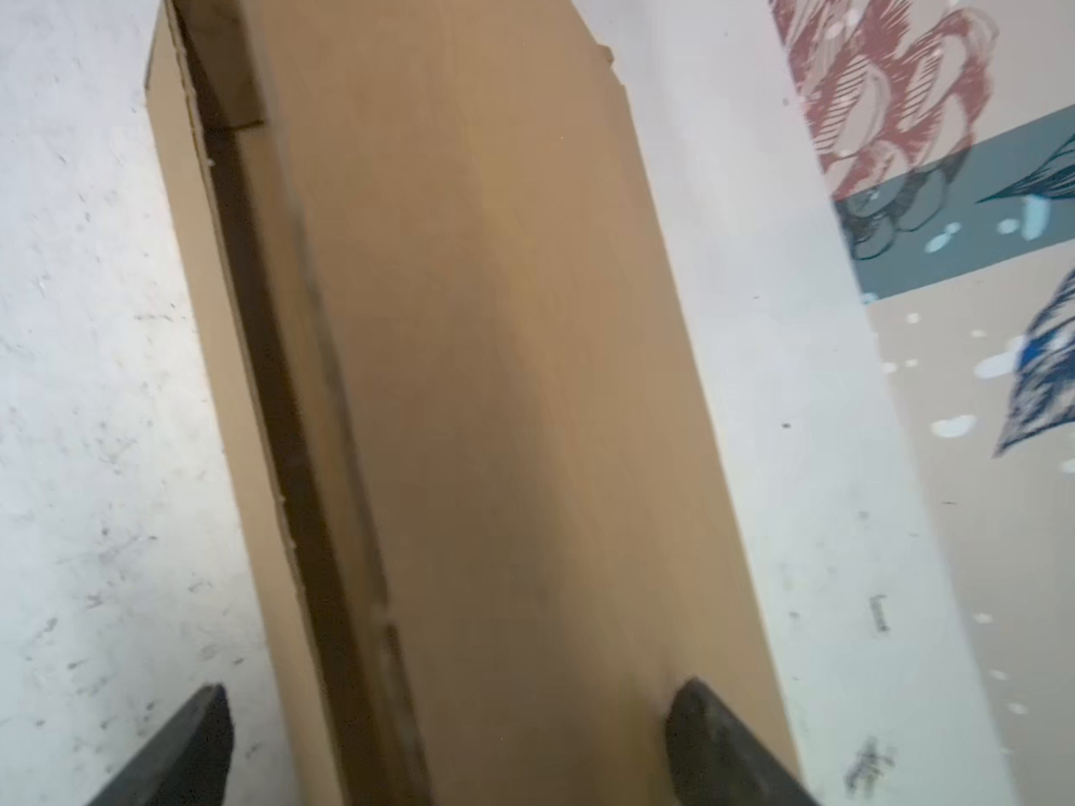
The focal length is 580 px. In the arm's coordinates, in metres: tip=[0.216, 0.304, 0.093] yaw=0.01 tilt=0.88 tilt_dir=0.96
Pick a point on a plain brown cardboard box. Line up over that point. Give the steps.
Plain brown cardboard box: pixel (514, 419)
Spot straight below the gripper: (287, 639)
Offset right in the image ≈ 0.006 m
Offset up in the image ≈ 0.045 m
Image right, in the arm's axes = (cos(yaw), sin(yaw)) = (cos(0.01), sin(0.01)) = (1.000, 0.010)
Image up, in the arm's axes = (-sin(yaw), cos(yaw)) = (-0.010, 1.000)
Move = offset right × image right + offset up × image up = 0.006 × (1.000, 0.010) + 0.045 × (-0.010, 1.000) = (0.006, 0.045) m
New position = tip + move = (0.216, 0.304) + (0.006, 0.045) = (0.222, 0.349) m
Length of the move = √(0.006² + 0.045²) = 0.045 m
Already lined up (within 0.02 m)? 0.045 ≥ 0.02, so no
